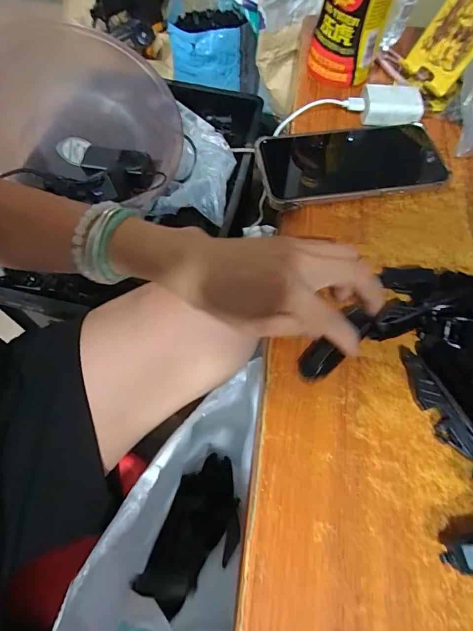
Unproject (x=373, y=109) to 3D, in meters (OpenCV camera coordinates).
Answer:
(0.134, -0.202, 0.361)

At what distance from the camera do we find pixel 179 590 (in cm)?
58.9

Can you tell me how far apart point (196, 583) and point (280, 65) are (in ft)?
2.539

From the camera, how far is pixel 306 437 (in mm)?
250

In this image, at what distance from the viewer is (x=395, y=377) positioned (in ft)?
0.888

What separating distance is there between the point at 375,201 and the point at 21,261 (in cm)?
30.7

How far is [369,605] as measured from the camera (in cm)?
21.4

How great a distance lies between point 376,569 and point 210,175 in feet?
2.117

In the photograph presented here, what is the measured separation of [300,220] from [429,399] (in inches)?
6.81

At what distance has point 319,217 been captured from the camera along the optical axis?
1.076 feet

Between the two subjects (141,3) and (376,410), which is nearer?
(376,410)

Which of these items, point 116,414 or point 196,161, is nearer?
point 116,414

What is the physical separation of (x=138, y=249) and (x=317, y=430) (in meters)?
0.173

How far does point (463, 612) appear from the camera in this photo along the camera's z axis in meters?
0.216

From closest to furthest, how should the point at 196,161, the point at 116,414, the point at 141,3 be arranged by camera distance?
the point at 116,414, the point at 196,161, the point at 141,3

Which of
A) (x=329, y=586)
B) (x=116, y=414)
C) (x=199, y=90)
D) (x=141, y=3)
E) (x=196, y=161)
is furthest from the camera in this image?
(x=141, y=3)

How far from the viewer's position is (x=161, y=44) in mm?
1093

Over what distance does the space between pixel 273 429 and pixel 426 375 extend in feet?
0.358

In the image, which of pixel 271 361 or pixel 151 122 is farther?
pixel 151 122

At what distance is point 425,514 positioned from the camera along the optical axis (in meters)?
0.235

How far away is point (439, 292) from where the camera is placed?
0.283 metres

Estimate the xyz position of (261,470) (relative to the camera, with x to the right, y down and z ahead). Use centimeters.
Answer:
(1.5, 9.7, 24.1)

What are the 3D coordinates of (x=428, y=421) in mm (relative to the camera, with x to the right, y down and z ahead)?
(129, 71, 258)
